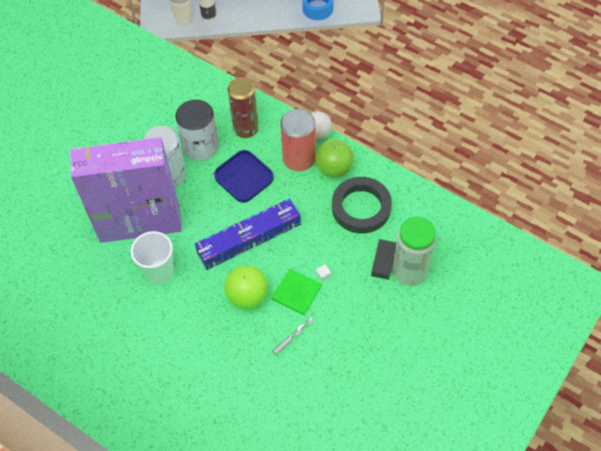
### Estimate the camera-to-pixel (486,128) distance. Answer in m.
~2.7 metres

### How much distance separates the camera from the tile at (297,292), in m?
~1.6 metres

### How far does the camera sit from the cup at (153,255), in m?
~1.6 metres

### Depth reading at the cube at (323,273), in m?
~1.6 metres

